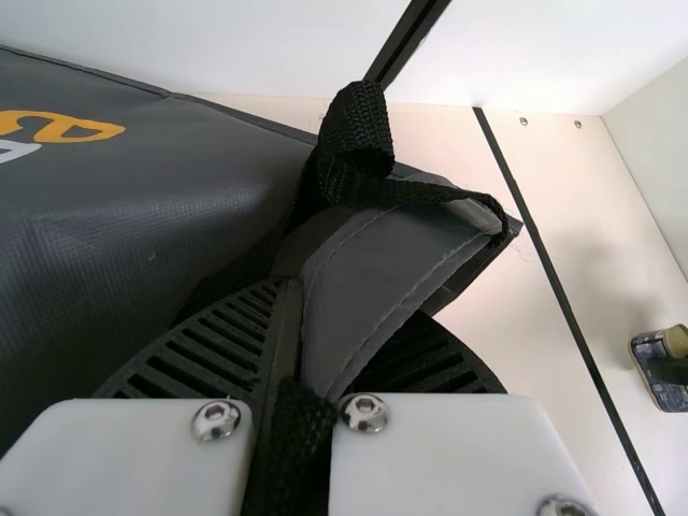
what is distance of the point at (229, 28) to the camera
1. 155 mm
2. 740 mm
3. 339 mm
3. 339 mm
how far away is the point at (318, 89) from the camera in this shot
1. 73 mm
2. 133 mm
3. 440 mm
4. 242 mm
3. 440 mm
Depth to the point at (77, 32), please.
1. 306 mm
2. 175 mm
1. 306 mm
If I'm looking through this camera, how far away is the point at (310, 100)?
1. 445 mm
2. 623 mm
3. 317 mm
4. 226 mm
1. 445 mm
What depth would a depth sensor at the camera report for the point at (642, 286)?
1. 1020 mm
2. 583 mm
2. 583 mm
